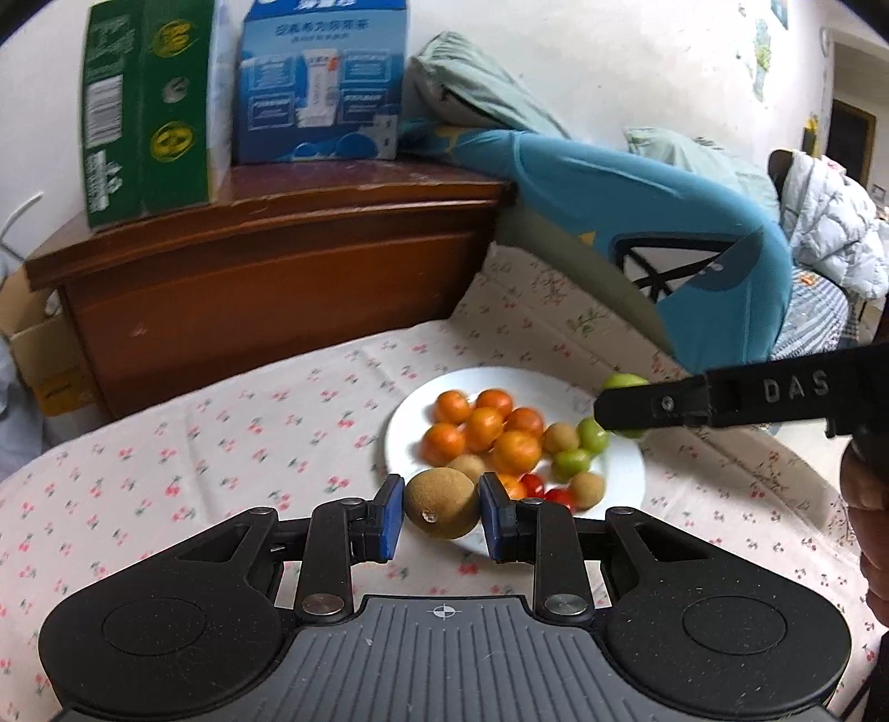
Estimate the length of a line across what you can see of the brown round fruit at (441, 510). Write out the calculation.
True size ~ 2.6 cm
Edge pixels: (441, 467), (441, 539)
Size in the image = 539 - 467 = 72 px
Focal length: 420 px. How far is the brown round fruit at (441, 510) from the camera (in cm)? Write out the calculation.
Depth = focal length * true size / size in the image = 420 * 2.6 / 72 = 15.2 cm
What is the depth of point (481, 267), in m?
0.479
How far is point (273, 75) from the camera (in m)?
0.420
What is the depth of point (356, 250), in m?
0.382
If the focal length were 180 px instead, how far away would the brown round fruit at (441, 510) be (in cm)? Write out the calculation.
Depth = focal length * true size / size in the image = 180 * 2.6 / 72 = 6.5 cm
